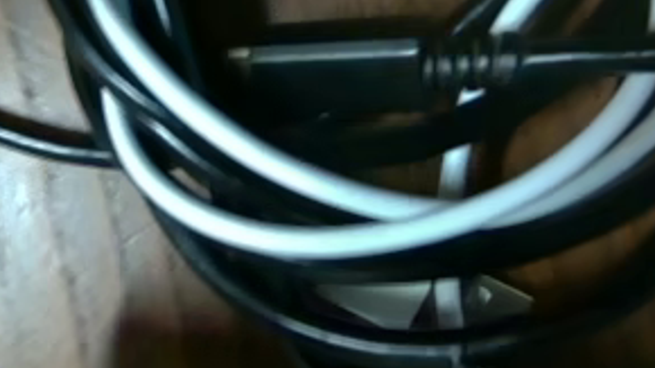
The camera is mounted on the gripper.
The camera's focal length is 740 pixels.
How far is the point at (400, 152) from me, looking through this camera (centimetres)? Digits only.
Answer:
10.0
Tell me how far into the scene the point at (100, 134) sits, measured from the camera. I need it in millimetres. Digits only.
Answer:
101
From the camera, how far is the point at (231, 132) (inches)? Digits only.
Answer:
3.6
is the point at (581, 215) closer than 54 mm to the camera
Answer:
No
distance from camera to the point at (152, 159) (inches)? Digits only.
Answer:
3.9
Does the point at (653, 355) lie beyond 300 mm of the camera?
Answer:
No
